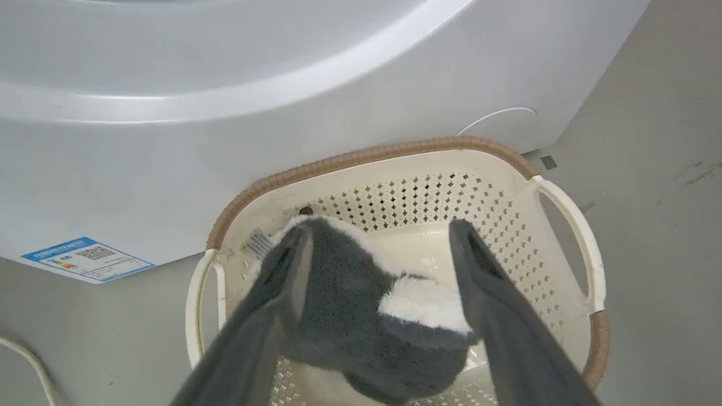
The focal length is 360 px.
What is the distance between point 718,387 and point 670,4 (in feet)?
2.03

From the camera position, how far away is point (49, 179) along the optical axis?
26.7 centimetres

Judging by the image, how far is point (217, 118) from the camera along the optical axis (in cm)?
25.8

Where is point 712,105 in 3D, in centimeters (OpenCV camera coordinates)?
(52.5, -14.6, 48.2)

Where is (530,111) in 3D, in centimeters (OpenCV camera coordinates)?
(17.7, -9.6, 36.1)

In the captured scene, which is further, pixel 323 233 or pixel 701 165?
pixel 701 165

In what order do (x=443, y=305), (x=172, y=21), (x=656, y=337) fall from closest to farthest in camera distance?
(x=172, y=21)
(x=443, y=305)
(x=656, y=337)

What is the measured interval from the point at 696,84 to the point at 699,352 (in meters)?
0.41

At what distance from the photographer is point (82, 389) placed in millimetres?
423

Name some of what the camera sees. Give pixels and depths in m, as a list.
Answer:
- plush (353, 303): 0.297 m

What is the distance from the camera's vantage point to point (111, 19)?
0.20m

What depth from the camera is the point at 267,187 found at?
329 mm

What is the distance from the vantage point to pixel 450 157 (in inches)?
13.42

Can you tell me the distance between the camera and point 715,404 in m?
0.33

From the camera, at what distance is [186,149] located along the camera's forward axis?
0.915ft

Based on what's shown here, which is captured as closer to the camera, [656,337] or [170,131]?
[170,131]

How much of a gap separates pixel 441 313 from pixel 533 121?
0.788ft

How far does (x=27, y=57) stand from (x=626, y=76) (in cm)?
69.4
